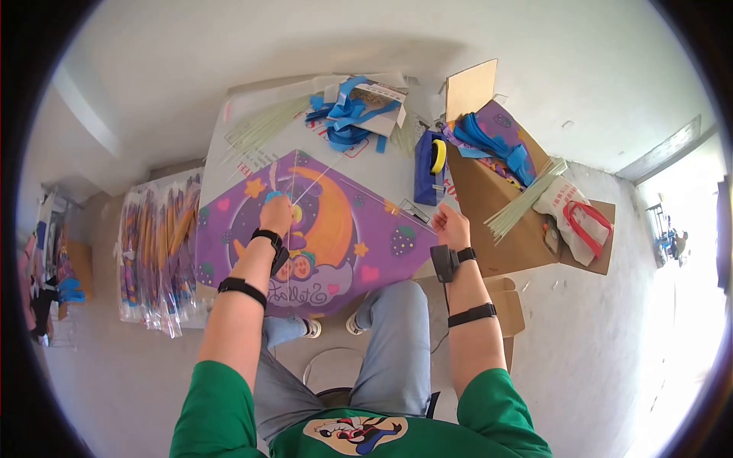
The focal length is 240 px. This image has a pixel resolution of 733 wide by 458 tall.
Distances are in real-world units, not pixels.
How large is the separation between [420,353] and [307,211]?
449 millimetres

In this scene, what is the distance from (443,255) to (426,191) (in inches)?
9.21

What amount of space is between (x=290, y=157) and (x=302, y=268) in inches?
12.59

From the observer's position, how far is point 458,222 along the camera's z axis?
1.504 ft

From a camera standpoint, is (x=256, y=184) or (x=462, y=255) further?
(x=256, y=184)

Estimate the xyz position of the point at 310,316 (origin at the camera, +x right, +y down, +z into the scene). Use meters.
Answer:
(-0.172, 0.219, 0.584)

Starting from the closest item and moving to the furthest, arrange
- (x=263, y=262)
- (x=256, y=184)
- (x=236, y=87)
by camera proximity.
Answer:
(x=263, y=262) → (x=256, y=184) → (x=236, y=87)

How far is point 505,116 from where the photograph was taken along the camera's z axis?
77.4 centimetres

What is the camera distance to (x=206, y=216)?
0.54 metres

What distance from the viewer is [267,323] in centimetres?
60.9

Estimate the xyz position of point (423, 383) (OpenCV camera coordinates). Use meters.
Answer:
(0.114, 0.343, 0.457)

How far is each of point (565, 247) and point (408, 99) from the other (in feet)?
2.63

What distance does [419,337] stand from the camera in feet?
1.61

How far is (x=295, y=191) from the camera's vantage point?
60.3 cm

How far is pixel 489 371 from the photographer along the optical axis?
0.28 m

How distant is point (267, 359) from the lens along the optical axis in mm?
477

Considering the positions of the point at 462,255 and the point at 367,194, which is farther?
the point at 367,194

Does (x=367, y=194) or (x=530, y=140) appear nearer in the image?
(x=367, y=194)

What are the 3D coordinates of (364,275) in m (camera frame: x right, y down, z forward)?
(-0.025, 0.101, 0.581)

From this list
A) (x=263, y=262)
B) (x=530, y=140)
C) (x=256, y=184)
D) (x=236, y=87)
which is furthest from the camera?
(x=530, y=140)

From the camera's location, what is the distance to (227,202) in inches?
22.00

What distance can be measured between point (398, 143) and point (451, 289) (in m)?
0.48

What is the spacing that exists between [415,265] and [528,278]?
961mm
